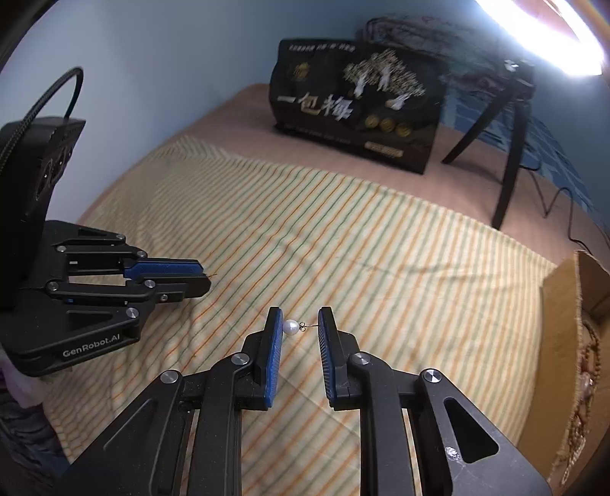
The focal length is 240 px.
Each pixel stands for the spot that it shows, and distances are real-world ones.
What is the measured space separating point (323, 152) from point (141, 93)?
14.08 inches

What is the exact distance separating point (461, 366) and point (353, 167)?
23.7 cm

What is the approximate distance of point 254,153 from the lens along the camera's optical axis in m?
0.296

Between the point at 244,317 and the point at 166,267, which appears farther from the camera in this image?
the point at 244,317

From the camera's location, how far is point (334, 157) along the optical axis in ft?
0.910

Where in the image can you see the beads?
[585, 365]

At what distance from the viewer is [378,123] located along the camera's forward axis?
9.21 inches

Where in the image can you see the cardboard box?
[564,317]

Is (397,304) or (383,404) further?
(397,304)

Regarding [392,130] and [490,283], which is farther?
[392,130]

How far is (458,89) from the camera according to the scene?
580 mm

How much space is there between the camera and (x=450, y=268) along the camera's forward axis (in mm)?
172

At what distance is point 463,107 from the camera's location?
1.506 feet

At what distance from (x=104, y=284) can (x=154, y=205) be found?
0.385ft

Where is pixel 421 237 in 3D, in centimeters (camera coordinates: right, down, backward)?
(11.0, -1.4, -19.3)

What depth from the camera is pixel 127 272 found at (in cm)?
12.1

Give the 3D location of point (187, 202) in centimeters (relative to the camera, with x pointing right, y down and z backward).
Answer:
(-13.1, -5.9, -24.6)

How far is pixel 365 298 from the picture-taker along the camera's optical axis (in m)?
0.167

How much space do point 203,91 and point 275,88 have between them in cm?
23.6
